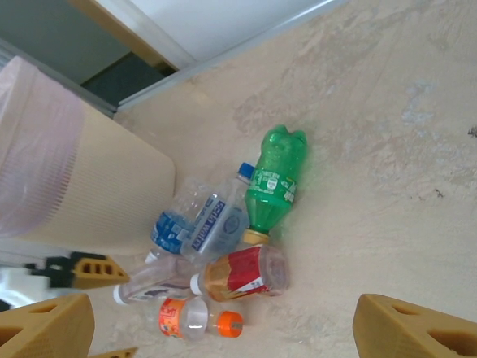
I'm aiming for the green bottle at column 270, row 194: left or right from here?
=> Right for the green bottle at column 270, row 194.
Tell me how much farther the gripper must advance to line up with the blue-capped bottle at column 221, row 223.
=> It's 11.8 inches.
Say the depth of the green bottle at column 270, row 194.
=> 15.6 inches.
